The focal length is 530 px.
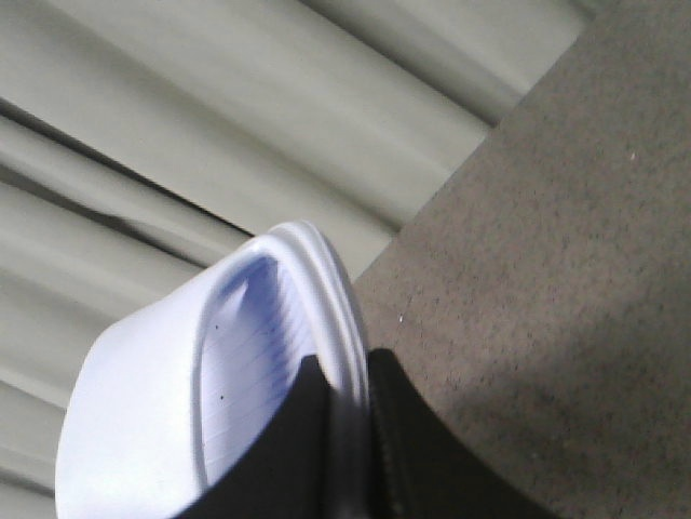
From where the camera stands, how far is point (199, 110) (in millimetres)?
574

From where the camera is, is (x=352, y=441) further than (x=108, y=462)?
No

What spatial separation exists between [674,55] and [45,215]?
64.8cm

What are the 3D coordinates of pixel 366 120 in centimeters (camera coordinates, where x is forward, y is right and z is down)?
(56.9, 1.8, -13.7)

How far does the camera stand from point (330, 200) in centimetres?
62.3

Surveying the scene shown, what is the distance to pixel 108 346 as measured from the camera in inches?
6.53

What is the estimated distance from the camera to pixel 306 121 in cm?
58.3

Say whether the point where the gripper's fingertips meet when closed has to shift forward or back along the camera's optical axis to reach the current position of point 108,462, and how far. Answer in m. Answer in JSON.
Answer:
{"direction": "forward", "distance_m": 0.023}

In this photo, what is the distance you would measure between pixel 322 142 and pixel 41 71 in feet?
0.951

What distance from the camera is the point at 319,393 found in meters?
0.094

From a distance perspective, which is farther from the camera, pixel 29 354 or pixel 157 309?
pixel 29 354

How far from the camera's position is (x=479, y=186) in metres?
0.528

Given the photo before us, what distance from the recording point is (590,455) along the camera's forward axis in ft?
0.941

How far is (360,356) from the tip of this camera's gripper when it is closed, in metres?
0.017

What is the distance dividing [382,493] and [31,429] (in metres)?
0.896

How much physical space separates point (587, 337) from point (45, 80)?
0.545 metres

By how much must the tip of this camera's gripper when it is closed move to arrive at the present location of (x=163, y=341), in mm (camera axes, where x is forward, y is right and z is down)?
(30, -52, -6)

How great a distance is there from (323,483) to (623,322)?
0.292m

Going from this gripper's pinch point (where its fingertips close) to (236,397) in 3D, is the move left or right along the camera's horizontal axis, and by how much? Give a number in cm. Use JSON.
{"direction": "left", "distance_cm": 3.6}

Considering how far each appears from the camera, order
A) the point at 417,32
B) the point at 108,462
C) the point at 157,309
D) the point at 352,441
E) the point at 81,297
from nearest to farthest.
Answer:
the point at 352,441, the point at 108,462, the point at 157,309, the point at 417,32, the point at 81,297

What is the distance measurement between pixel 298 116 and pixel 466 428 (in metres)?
0.367

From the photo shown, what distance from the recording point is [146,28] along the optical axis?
1.748 feet

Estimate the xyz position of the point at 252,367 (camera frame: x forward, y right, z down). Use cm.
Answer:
(17.0, -3.1, 3.8)

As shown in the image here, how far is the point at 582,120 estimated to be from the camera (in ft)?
1.444

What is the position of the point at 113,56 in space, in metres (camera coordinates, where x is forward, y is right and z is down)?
(0.546, -0.242, -0.196)

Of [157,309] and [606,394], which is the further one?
[606,394]

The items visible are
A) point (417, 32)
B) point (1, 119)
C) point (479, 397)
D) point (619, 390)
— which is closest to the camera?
point (619, 390)
